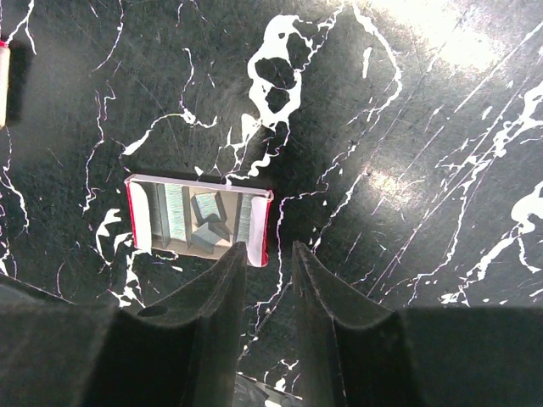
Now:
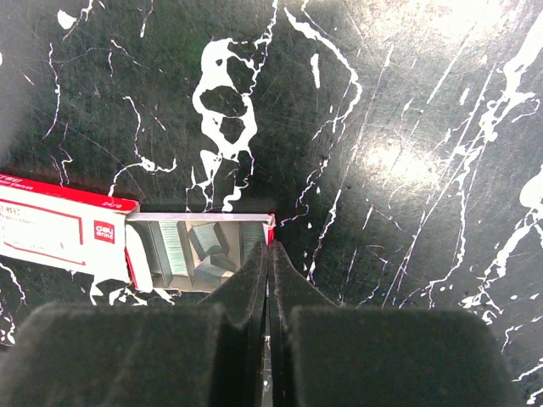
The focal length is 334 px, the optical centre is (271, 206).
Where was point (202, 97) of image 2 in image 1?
[257, 64]
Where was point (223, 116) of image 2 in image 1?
[272, 86]
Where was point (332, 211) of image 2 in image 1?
[348, 193]
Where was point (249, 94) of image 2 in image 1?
[301, 71]
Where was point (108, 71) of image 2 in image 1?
[174, 20]
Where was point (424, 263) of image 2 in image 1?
[417, 256]
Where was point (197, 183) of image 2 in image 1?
[231, 143]
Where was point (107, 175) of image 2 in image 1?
[146, 120]
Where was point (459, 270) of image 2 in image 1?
[446, 267]
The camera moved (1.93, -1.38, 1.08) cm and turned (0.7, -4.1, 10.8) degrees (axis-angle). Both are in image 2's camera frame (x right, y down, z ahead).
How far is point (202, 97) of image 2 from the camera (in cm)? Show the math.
Match in image 1: (257, 64)
Lens distortion: small
With the camera's turn undone = (257, 64) rotated by (-0.7, 4.1, -10.8) degrees = (255, 72)
Shift in x = 255 − 202 = 53 px
Pixels from centre = 255 − 271 = -16 px
Depth = (focal length × move right − pixels from centre × move ahead) ÷ shift = (334 × 1.93 − (-16) × 1.08) ÷ 53 = (644.62 − (-17.28)) ÷ 53 = 661.9 ÷ 53 = 12.5 cm
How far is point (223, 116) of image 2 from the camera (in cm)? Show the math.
Match in image 1: (272, 86)
Lens distortion: small
With the camera's turn undone = (272, 86) rotated by (-0.7, 4.1, -10.8) degrees = (274, 90)
Shift in x = 274 − 223 = 51 px
Pixels from centre = 274 − 271 = 3 px
Depth = (focal length × move right − pixels from centre × move ahead) ÷ shift = (334 × 1.93 − 3 × 1.08) ÷ 51 = (644.62 − 3.24) ÷ 51 = 641.38 ÷ 51 = 12.6 cm
